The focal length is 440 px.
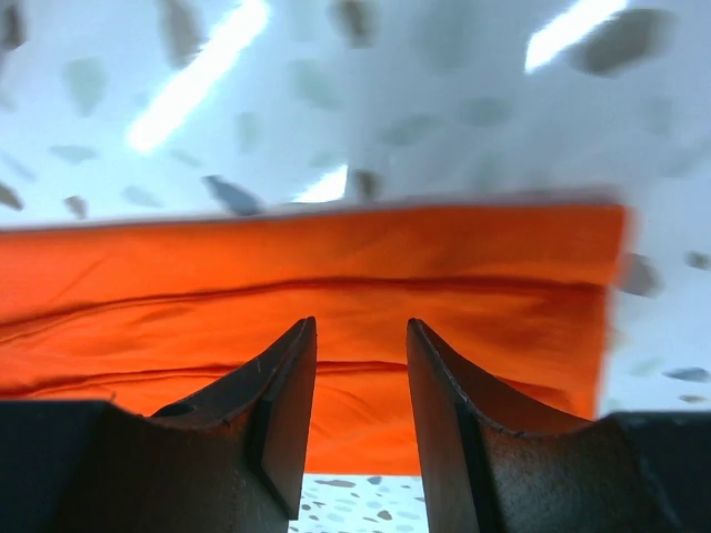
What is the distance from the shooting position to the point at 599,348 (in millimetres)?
163

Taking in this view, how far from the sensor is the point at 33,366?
24.7cm

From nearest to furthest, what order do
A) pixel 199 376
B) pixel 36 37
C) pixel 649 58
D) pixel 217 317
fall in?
1. pixel 649 58
2. pixel 36 37
3. pixel 217 317
4. pixel 199 376

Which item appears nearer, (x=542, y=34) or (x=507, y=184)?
(x=542, y=34)

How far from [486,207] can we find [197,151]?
0.10 metres

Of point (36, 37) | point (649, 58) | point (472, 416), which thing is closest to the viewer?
point (472, 416)

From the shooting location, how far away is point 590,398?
0.591ft

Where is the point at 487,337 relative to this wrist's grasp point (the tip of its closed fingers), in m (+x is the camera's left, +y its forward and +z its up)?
(-0.048, 0.017, -0.006)

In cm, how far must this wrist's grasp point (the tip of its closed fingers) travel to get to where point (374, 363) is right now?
5.3

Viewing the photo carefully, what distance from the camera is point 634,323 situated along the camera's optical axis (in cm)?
16.4

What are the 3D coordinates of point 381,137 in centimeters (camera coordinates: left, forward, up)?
(-0.5, 13.1, 4.1)

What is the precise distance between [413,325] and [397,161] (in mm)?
51

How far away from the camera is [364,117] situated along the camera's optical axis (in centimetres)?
12.8

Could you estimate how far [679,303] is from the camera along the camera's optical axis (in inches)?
6.06

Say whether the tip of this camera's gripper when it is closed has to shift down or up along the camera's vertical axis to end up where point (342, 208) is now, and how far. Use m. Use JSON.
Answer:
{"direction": "up", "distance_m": 0.040}

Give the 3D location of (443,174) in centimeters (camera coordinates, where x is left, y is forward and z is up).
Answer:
(-2.5, 13.6, 3.1)

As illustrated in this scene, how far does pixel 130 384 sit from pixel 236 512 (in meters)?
0.22

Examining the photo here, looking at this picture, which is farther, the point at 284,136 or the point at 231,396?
the point at 284,136

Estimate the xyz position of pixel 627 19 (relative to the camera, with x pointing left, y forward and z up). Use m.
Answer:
(-0.061, 0.101, 0.059)

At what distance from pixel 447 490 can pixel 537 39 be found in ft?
0.34

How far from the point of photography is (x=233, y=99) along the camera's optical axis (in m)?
0.13

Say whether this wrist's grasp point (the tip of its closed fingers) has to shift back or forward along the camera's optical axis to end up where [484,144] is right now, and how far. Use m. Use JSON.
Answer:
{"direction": "back", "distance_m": 0.022}

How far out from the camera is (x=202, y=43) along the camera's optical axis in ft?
0.40

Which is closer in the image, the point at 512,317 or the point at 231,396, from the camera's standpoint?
the point at 231,396

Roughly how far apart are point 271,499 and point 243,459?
0.02 m

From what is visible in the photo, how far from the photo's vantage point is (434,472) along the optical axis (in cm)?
9.1

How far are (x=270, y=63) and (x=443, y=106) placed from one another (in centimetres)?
5.0
